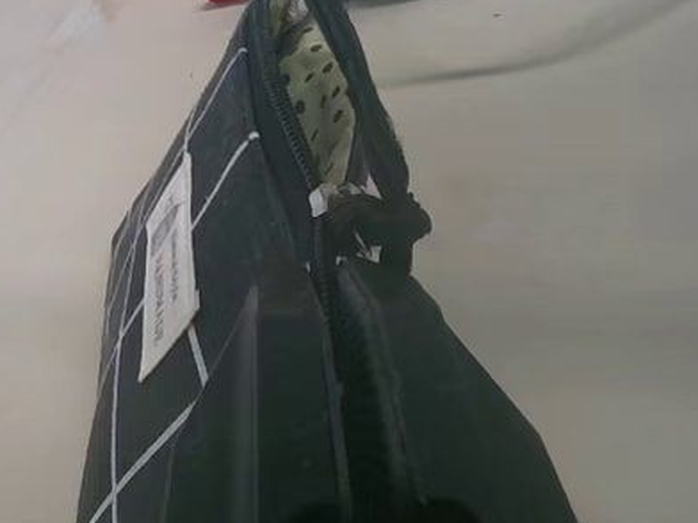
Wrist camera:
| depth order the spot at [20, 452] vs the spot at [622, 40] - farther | The spot at [622, 40] |
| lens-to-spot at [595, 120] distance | 254mm |
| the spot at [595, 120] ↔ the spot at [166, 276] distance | 169mm |
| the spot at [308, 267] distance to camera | 97mm |
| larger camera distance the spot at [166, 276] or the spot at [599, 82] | The spot at [599, 82] |
